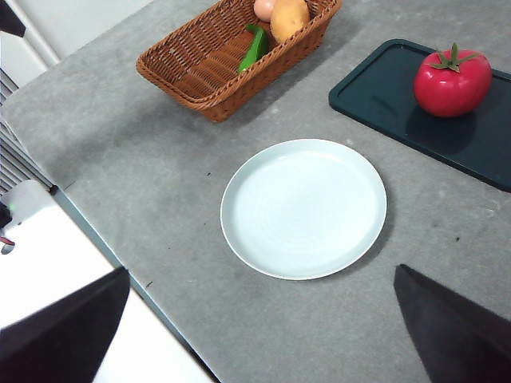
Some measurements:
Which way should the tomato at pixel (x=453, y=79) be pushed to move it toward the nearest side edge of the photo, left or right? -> right
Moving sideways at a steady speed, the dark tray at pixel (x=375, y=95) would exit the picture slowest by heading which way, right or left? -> left
